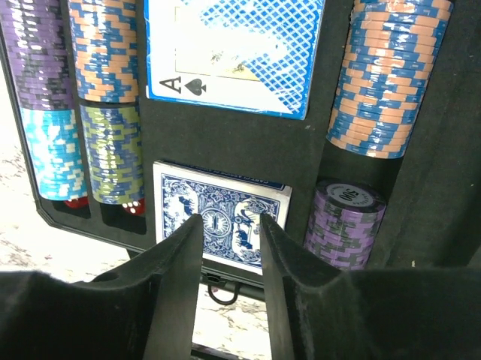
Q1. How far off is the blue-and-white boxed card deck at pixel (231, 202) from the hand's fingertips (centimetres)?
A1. Approx. 3.5 cm

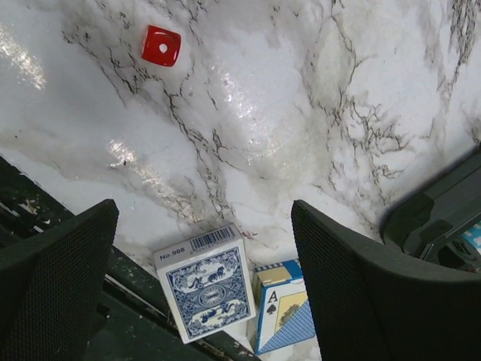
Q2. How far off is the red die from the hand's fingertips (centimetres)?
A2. Approx. 8.5 cm

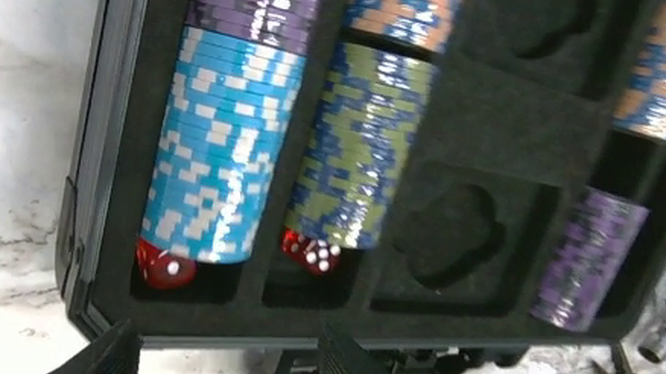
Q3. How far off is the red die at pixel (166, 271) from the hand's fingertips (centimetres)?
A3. Approx. 6.8 cm

